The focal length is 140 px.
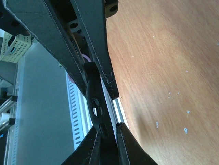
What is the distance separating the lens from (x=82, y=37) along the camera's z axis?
1.341ft

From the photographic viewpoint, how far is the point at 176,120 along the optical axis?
0.729 ft

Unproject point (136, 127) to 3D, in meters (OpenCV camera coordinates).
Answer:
(0.055, 0.089, 0.261)

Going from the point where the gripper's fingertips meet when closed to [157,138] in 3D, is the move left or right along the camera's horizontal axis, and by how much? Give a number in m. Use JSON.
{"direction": "right", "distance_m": 0.084}

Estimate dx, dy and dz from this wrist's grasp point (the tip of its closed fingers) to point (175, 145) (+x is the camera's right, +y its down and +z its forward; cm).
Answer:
(10.6, 6.8, 11.9)

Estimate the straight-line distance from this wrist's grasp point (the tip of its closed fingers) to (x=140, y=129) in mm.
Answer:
180

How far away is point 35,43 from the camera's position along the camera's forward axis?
28.07 inches

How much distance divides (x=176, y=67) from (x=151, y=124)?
0.114 metres

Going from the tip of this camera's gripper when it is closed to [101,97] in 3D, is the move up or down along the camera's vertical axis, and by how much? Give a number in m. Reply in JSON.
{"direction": "up", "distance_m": 0.025}

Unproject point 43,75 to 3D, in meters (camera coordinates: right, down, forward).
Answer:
(-0.268, -0.026, 0.556)

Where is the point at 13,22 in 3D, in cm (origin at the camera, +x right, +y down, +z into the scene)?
(-7.7, -4.8, 10.8)

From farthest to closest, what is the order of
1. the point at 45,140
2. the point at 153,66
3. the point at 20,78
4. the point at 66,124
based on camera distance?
the point at 20,78 → the point at 45,140 → the point at 66,124 → the point at 153,66

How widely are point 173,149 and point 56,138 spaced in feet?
1.051

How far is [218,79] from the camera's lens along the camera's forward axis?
0.202 m

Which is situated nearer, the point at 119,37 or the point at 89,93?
the point at 89,93

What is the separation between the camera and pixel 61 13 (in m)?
0.081

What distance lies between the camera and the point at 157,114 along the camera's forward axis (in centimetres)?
24.3

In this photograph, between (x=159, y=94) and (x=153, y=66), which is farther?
(x=153, y=66)

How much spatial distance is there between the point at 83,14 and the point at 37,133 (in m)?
0.512

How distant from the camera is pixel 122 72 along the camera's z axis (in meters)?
0.317

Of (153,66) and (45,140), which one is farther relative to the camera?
(45,140)

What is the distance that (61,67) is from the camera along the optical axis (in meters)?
0.481

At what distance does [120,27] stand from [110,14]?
9.61 inches

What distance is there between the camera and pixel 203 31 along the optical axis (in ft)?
0.763

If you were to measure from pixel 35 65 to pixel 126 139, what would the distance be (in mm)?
688

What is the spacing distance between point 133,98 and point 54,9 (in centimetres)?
23.6

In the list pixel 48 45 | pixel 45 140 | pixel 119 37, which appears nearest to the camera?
pixel 48 45
